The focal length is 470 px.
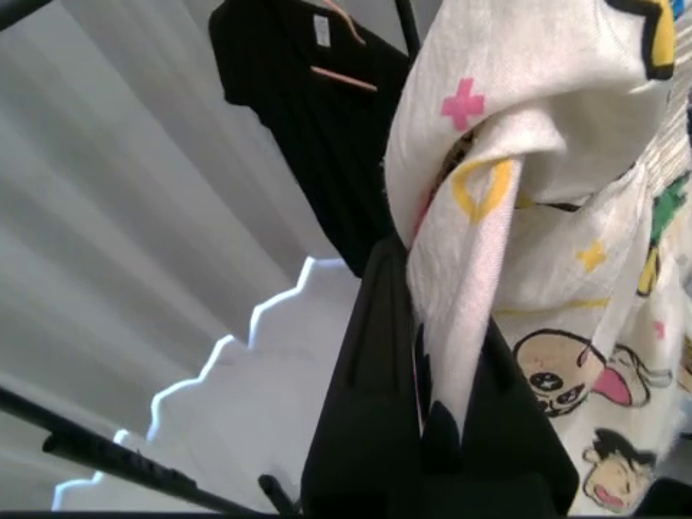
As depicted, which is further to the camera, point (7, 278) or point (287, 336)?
point (287, 336)

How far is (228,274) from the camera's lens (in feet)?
4.716

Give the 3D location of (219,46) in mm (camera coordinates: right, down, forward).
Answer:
(-174, -294, 653)

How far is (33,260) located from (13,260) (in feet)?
0.123

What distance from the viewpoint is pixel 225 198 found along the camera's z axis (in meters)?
1.303

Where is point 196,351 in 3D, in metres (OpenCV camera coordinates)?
(-0.467, 0.288, 1.486)

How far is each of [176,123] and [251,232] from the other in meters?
0.388

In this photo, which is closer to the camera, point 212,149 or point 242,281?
point 212,149

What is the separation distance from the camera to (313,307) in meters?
1.544

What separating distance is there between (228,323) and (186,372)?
0.656 feet

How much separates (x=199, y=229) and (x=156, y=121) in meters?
0.317

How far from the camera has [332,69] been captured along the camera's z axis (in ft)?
2.128

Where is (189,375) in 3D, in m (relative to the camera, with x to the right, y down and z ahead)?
(-0.496, 0.370, 1.506)

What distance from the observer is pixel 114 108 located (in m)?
1.041

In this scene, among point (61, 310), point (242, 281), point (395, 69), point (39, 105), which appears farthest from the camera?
point (242, 281)

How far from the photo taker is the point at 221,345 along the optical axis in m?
1.542

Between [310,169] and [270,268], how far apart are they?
0.819m

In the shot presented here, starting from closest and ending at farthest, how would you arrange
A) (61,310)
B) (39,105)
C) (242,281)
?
(39,105) → (61,310) → (242,281)

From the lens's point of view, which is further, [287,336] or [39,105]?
[287,336]

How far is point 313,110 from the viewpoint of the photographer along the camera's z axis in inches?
26.65

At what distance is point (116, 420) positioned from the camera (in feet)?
4.546

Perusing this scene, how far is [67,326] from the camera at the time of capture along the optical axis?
1202 mm

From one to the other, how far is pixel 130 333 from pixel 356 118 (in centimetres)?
97.3
